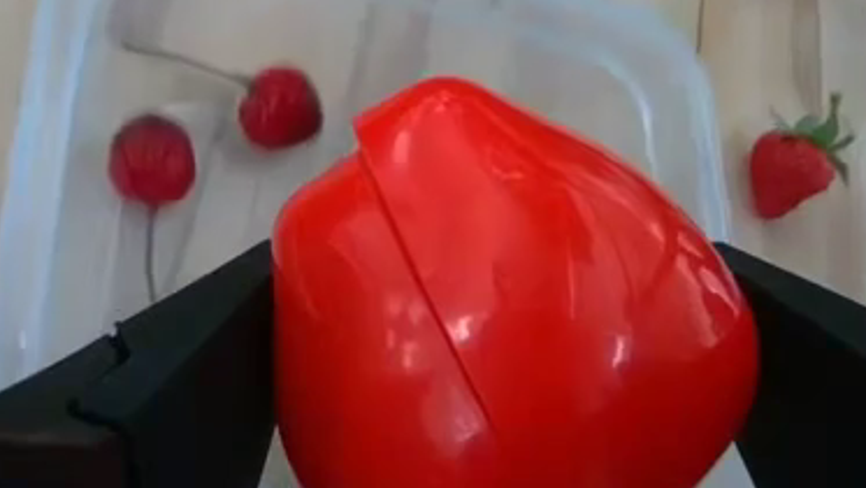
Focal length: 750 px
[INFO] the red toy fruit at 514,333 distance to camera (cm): 7.6
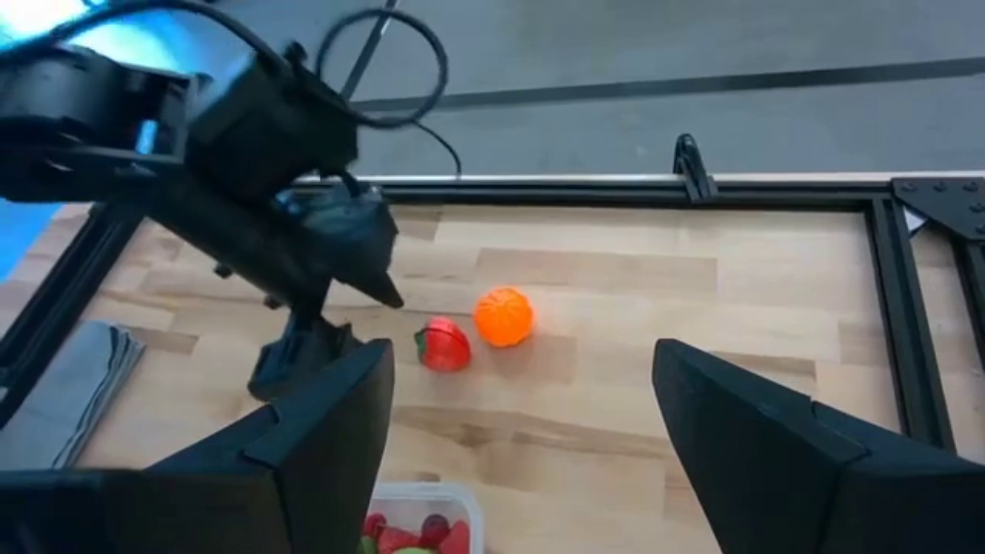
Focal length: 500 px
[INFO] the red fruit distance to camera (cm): 43.0
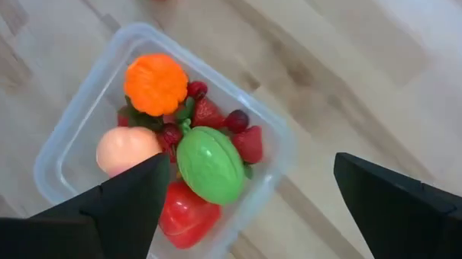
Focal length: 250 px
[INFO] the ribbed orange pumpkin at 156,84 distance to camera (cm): 19.9
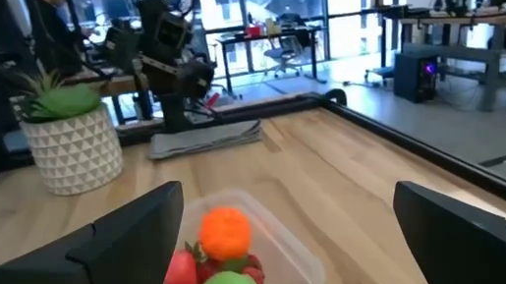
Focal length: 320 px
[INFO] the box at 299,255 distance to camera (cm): 34.0
